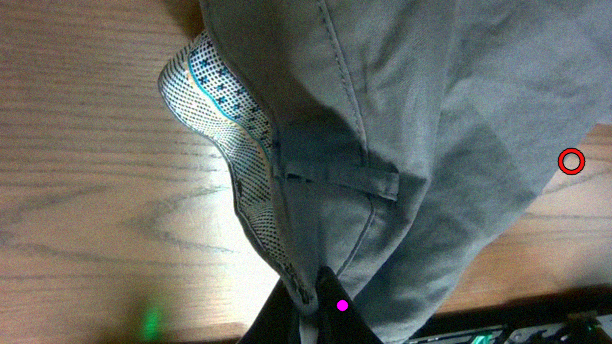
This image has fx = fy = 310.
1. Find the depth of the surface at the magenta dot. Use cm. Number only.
6.9
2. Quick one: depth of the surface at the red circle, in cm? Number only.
25.4
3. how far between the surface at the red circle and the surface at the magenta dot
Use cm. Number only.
28.3
